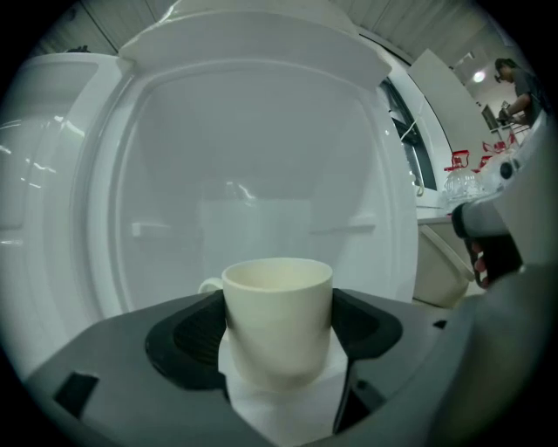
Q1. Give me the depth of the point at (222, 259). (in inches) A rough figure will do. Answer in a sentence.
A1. The range from the camera to the point at (222, 259) is 9 inches.

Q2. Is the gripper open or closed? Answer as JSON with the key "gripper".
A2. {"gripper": "closed"}

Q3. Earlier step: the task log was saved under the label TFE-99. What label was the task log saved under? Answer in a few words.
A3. TFE-99

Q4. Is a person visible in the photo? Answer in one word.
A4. Yes

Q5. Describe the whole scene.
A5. A wide, fisheye view looks past a grey gripper with black fingertips toward a glossy white panel. An off-white object with a handle is between the fingers. On the right are clear containers with red tops and a person in the background.

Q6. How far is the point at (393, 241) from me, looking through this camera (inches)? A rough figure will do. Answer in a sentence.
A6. The point at (393, 241) appears at a camera distance of 4 inches.

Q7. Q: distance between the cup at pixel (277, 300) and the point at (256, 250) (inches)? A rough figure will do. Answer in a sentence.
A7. Measured point to point, the cup at pixel (277, 300) and the point at (256, 250) are 7 inches apart.

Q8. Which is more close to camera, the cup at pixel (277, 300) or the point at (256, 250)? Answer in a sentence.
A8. Between the cup at pixel (277, 300) and the point at (256, 250), the one that comes first in depth is the cup at pixel (277, 300).

